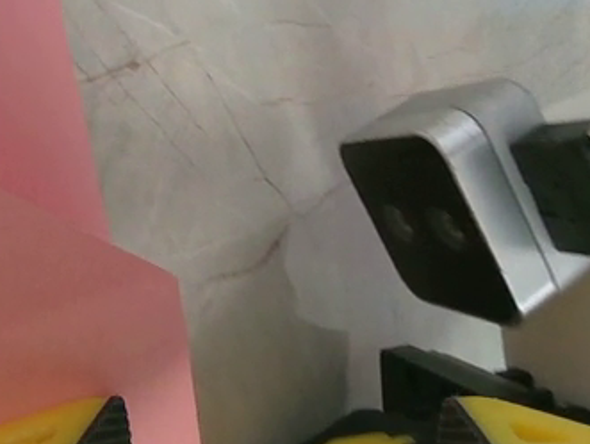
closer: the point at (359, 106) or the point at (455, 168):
The point at (455, 168)
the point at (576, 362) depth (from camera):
14.6 cm
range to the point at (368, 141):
13.8 cm
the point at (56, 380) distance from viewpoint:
9.0 cm
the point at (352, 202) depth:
17.9 cm
